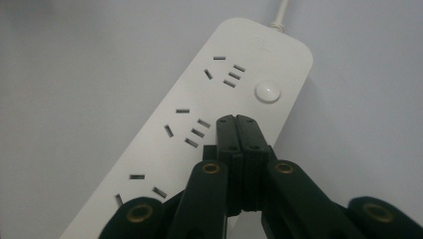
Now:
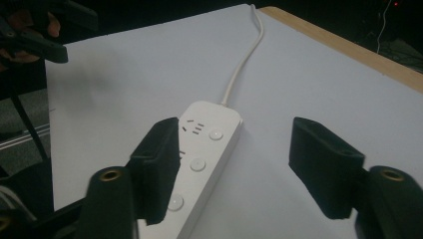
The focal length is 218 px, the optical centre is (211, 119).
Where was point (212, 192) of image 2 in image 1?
hidden
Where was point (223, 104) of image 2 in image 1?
[278, 26]
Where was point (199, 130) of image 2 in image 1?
[235, 80]
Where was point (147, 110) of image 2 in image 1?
[142, 26]
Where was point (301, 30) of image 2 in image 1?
out of view
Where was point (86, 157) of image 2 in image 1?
[44, 108]
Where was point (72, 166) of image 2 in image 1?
[21, 122]
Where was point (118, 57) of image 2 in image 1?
out of view
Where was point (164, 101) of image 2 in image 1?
[170, 11]
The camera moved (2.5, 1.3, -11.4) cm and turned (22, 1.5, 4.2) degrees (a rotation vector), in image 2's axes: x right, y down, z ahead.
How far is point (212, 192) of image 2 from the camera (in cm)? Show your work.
Same point in image 1: hidden, so can't triangulate
Estimated depth: about 22.7 cm
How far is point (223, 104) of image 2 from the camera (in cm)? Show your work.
Same point in image 1: (278, 26)
Lens distortion: small
With the camera's turn undone = (278, 26) rotated by (-22, -1.5, -4.2) degrees = (263, 111)
Shift in x = 263 - 223 = 40 px
Pixels from centre = 263 - 211 = 52 px
Depth = (focal length * move right - pixels from centre * move ahead) / shift = (218 * 2.5 - 52 * (-11.4)) / 40 = (545 - (-592.8)) / 40 = 1137.8 / 40 = 28.4 cm
